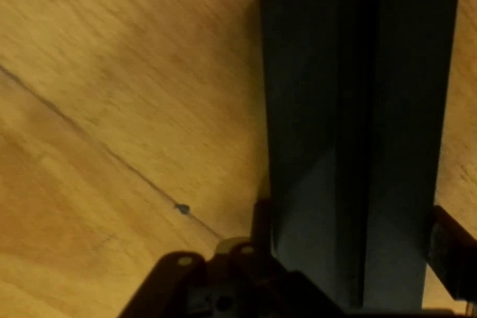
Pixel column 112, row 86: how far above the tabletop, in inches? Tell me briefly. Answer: Pixel column 112, row 86 is 0.0 inches above the tabletop.
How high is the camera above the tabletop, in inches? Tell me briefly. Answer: The lens's height over the tabletop is 5.9 inches.
